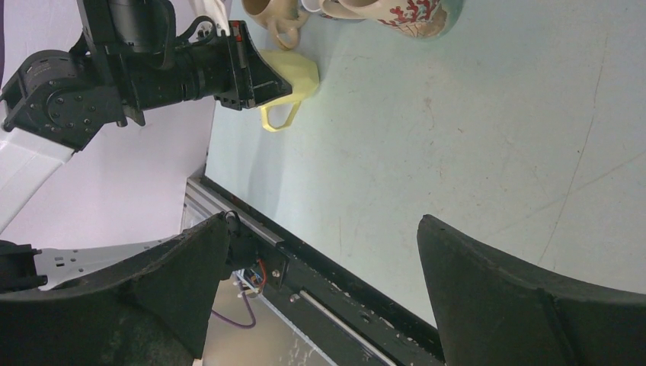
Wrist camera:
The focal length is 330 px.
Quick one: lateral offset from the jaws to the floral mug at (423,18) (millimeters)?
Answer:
Just about 104 mm right.
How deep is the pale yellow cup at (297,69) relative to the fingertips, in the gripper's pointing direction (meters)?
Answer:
0.341 m ahead.
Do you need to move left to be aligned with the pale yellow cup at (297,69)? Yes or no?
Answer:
yes
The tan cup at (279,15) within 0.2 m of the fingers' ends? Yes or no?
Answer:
no
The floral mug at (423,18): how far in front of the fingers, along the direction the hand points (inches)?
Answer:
About 10.5 in.
